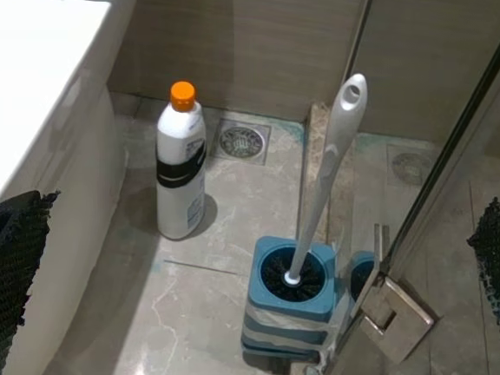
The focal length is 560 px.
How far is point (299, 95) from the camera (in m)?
1.018
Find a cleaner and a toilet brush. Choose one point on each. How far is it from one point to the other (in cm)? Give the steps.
Cleaner: at (181, 128), depth ~ 72.1 cm
Toilet brush: at (293, 293), depth ~ 65.9 cm
Offset in the image plane ~ 24.7 cm
Depth offset = 72.1 - 65.9 = 6.2 cm
Straight-line distance = sqrt(offset in the image plane**2 + depth offset**2) = sqrt(24.7**2 + 6.2**2) = 25.5 cm
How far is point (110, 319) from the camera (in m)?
0.812
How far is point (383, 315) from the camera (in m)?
0.495
